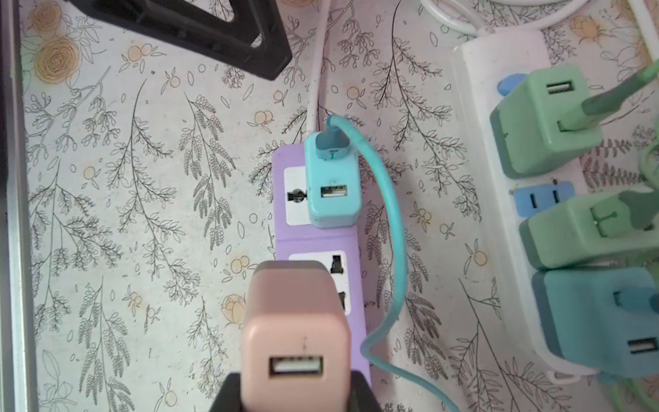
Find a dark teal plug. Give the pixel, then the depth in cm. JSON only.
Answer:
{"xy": [604, 317], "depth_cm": 16.1}

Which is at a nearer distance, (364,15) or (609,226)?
(609,226)

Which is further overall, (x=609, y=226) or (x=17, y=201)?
(x=17, y=201)

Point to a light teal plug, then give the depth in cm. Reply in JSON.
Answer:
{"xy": [329, 187], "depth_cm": 17.1}

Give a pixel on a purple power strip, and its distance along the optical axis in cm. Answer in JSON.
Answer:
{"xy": [316, 240], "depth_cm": 20.9}

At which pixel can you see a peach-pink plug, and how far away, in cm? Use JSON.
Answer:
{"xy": [293, 323], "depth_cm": 7.6}

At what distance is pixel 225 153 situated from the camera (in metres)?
0.249

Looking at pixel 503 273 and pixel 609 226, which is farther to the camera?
pixel 503 273

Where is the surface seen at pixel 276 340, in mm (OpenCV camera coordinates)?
(-12, 27, 76)

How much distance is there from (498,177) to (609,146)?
9.5 centimetres

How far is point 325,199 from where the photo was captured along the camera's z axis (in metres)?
0.168

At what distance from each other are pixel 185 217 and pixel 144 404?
116 mm

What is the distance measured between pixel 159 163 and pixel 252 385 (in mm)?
213

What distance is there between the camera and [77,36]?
0.264 m

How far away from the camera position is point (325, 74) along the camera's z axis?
0.260 m

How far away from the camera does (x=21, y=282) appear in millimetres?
231

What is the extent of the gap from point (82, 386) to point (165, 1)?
235mm

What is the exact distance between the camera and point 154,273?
0.234m

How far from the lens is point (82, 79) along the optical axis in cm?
25.8

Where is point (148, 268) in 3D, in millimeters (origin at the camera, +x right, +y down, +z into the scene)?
(-127, 40, 235)

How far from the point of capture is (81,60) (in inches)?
10.28
